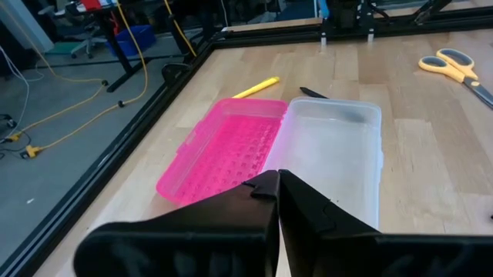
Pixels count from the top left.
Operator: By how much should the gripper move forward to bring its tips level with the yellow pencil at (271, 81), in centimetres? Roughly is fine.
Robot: Around 44 cm forward.
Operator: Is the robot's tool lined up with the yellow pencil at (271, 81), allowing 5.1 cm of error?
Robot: yes
